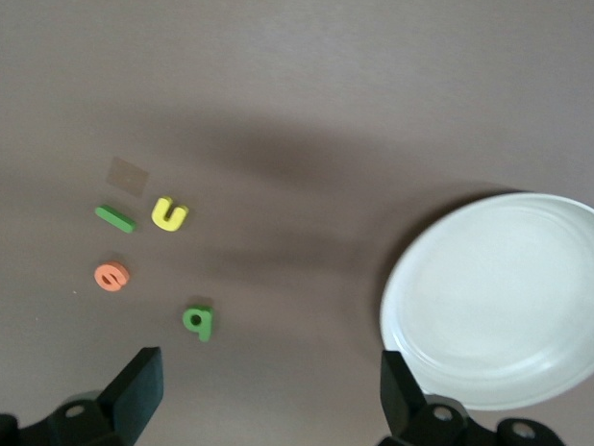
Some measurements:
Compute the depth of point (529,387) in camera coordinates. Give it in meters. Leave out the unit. 0.325
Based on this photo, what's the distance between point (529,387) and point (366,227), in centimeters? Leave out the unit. 20.7
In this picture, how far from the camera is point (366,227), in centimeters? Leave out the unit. 30.1
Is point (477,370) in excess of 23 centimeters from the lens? Yep
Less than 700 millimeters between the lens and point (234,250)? Yep
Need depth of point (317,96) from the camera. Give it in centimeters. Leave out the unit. 27.1
